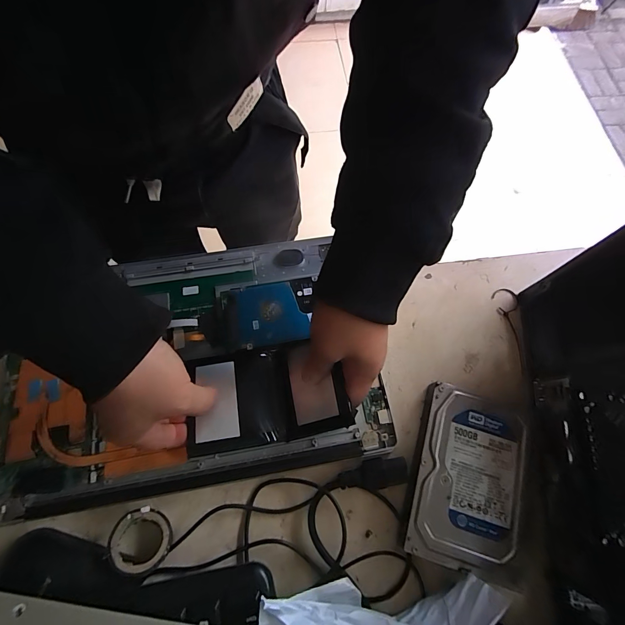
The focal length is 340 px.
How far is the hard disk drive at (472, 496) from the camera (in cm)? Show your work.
Opposite edges: (475, 395), (457, 570)
True size ≈ 15.4 cm
Apparent size = √((475 − 457)² + (570 − 395)²) = 176 px
Distance from the camera = focal length × true size ÷ apparent size = 340 × 15.4 ÷ 176 = 29.8 cm
